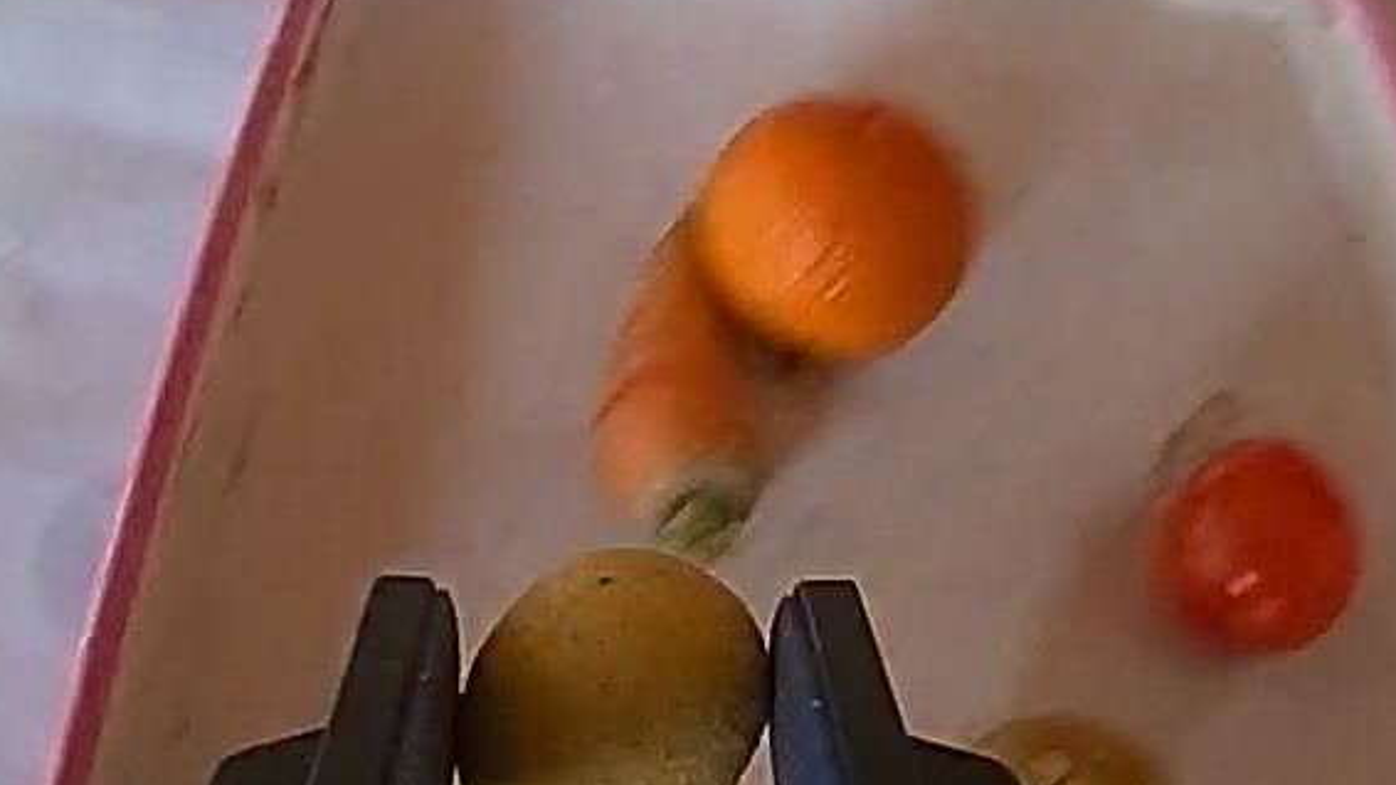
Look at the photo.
1. If this photo were flipped vertically, which side would the red tomato seen at x=1254, y=536 be on, left or right?
A: left B: right
B
2. If the wrist camera were rolled a half turn about its viewing axis before the shot, which side of the carrot would the red tomato seen at x=1254, y=536 appear on, left or right?
A: left B: right
A
